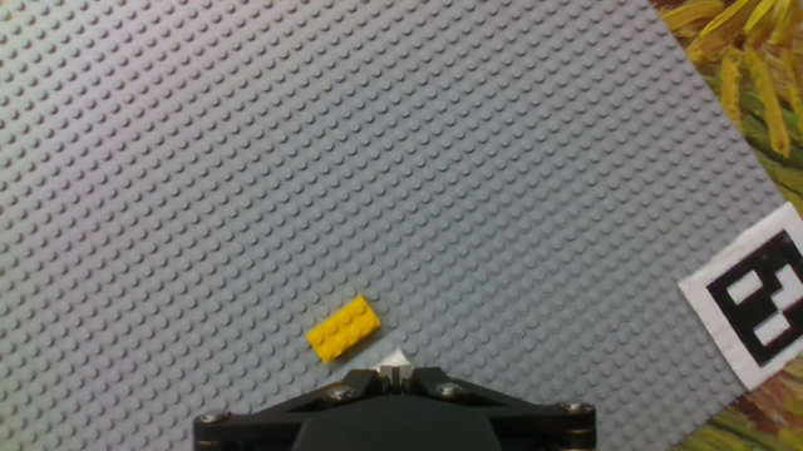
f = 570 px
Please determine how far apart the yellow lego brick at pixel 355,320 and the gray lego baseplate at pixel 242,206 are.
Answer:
0.077m or so.
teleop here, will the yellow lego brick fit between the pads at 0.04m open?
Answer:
yep
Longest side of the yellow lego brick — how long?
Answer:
Around 0.032m long.
